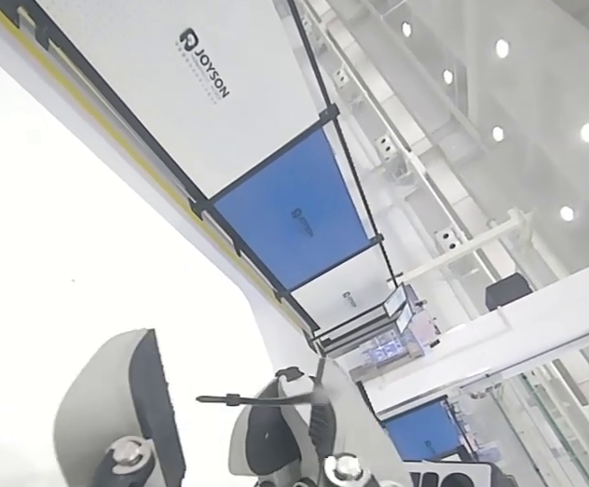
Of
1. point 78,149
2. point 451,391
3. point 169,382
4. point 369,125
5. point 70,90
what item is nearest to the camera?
point 169,382

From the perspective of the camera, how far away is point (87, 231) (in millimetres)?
384

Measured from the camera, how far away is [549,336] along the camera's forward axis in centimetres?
390.4

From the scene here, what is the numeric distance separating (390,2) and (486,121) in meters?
2.270

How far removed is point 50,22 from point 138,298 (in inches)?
82.81

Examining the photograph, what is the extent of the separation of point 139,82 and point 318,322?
2794 millimetres

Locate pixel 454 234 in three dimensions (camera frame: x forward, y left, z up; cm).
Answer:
(599.2, -205.0, 4.8)

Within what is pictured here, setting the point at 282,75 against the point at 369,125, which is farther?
the point at 369,125

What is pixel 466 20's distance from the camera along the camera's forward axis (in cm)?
608.6

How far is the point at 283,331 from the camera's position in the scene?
3.462 meters

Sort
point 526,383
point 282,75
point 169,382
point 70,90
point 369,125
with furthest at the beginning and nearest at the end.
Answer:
1. point 369,125
2. point 526,383
3. point 282,75
4. point 70,90
5. point 169,382

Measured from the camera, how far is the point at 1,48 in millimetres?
1750

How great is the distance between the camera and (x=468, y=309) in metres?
5.501

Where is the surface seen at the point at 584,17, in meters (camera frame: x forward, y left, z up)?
(4.771, -2.564, 1.926)

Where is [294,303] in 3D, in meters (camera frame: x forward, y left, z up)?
(3.998, 0.001, -0.569)

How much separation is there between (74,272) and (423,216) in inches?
244.70

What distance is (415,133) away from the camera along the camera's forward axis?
6679mm

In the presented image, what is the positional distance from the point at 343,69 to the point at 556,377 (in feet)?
16.549

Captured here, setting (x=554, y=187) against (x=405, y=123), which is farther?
(x=405, y=123)

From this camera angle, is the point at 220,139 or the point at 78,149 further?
the point at 220,139

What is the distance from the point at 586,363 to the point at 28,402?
620.2 centimetres

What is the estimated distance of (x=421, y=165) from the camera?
651.8 centimetres

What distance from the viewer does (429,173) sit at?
6474 millimetres
